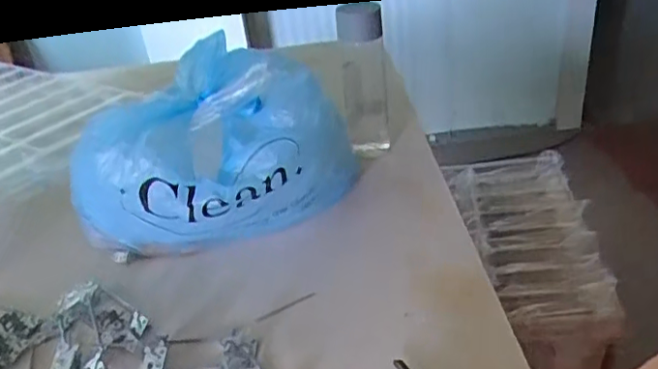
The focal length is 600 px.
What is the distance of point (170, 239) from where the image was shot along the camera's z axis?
0.648 metres

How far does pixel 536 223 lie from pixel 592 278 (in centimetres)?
19.7

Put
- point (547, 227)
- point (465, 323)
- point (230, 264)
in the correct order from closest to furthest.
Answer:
point (465, 323), point (230, 264), point (547, 227)

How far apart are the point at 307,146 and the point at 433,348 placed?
23.5cm

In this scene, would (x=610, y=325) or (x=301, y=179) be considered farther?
(x=610, y=325)

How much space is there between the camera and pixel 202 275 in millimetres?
687

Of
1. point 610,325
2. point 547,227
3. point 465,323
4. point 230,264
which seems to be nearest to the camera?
point 465,323

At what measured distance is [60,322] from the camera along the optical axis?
57.9 centimetres

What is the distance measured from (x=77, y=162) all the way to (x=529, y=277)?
2.283 feet

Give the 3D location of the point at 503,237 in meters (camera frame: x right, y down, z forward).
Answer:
(0.312, 0.094, 1.072)

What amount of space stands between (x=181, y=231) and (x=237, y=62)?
7.93 inches

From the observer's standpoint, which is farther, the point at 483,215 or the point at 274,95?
the point at 483,215

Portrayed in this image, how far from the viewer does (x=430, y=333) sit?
1.779 ft

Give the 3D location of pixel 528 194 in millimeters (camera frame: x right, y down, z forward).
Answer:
(406, 21, 1221)

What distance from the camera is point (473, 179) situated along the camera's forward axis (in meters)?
1.284

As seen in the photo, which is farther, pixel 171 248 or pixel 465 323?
pixel 171 248

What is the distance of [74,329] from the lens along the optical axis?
0.598 m

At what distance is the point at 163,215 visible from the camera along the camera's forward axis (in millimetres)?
606

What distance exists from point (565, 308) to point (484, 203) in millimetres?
355

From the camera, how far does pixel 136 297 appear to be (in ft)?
2.251

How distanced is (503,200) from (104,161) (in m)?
0.845

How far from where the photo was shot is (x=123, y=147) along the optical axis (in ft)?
1.991

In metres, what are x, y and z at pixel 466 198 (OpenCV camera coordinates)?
(0.286, 0.029, 1.245)
